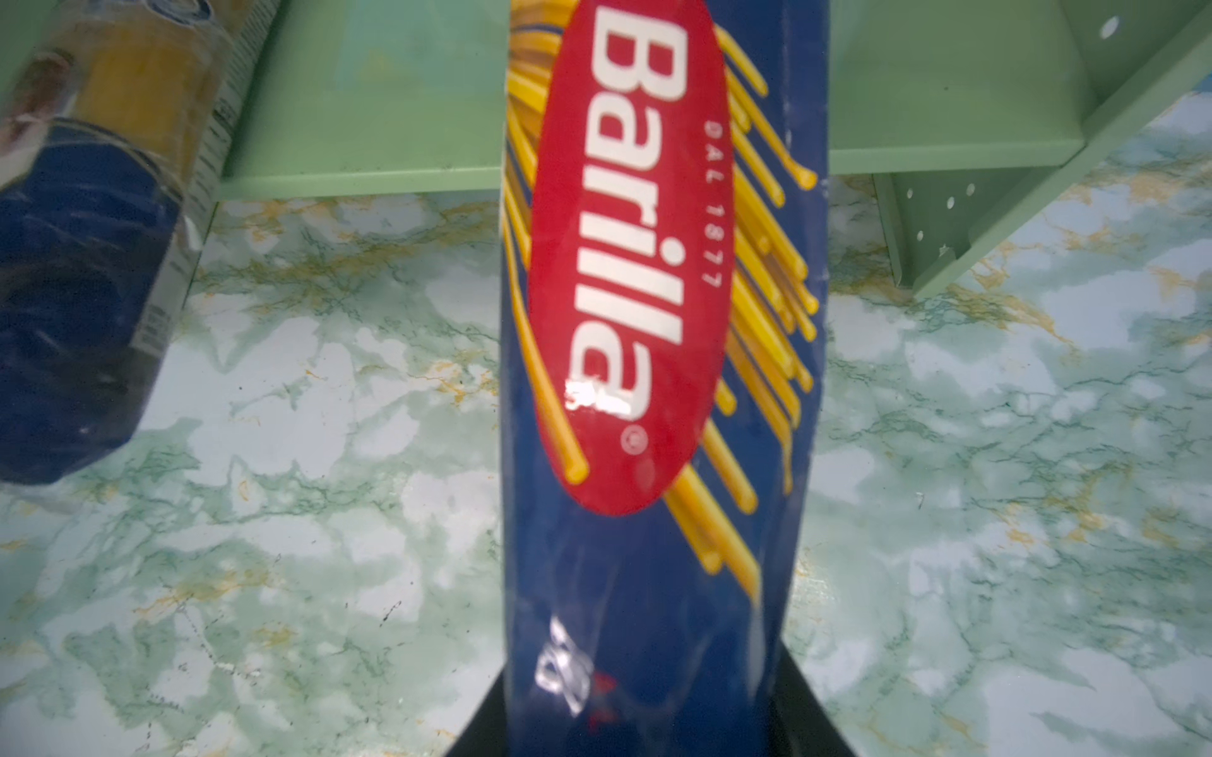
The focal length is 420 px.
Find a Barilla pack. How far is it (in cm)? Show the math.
Position in the image: (663, 195)
Edge pixels: (503, 377), (820, 379)
Size in pixels = sqrt((820 - 503)^2 + (379 - 377)^2) = 317 px
Real size ≈ 4.8 cm
Distance from the camera = focal length * real size / size in pixels = 420 * 4.8 / 317 = 6.4 cm
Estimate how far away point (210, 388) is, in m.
0.267
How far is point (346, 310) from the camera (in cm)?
28.0
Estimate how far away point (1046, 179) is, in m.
0.166
